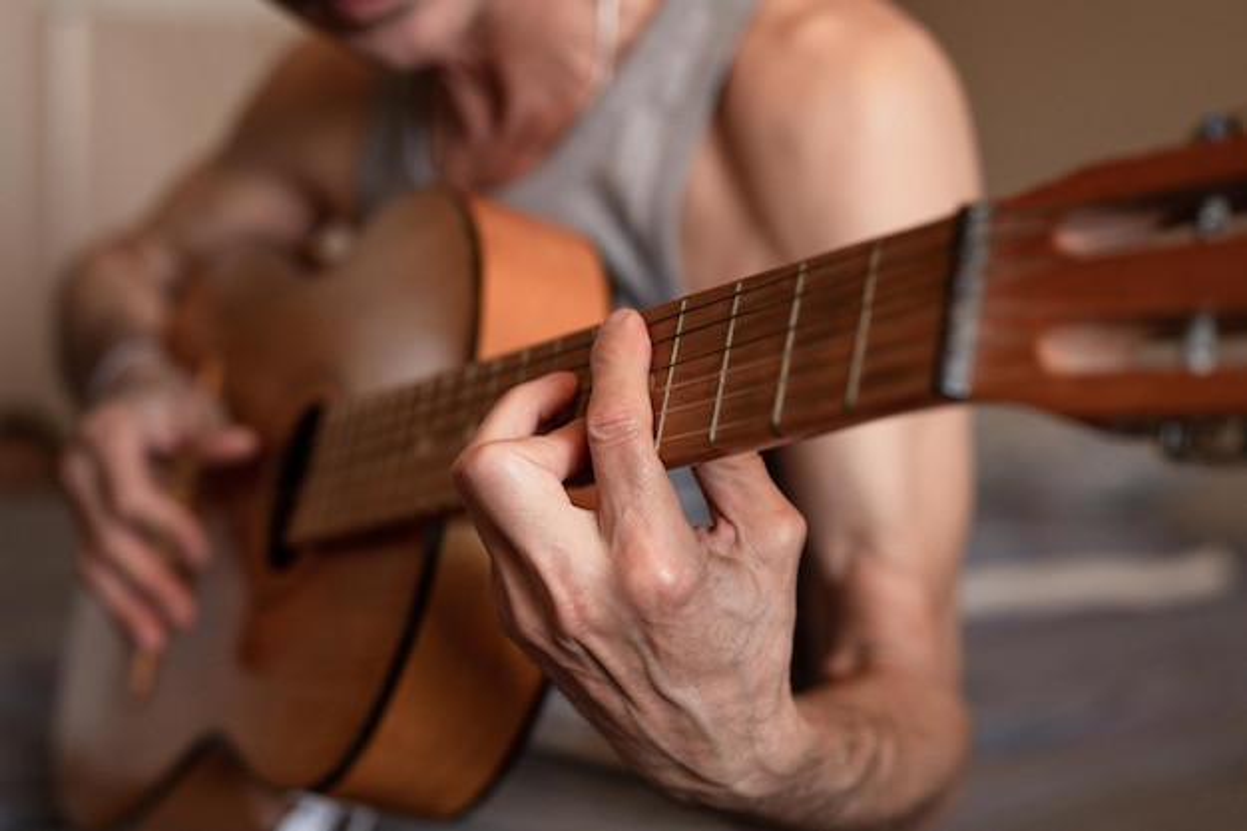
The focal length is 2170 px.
### I'd like the distance from the camera to point <1190, 317>. Answer in cm.
66.1 cm

### Taking depth into account, what's the distance between point <931, 252> and the guitar neck at <696, 381>? Answer in cm.
9.8 cm

### please estimate depth for the guitar neck at <696, 381>
Answer in cm.
75.6 cm

### Is distance camera to point <793, 325> smaller than 100 cm? Yes or no?
Yes

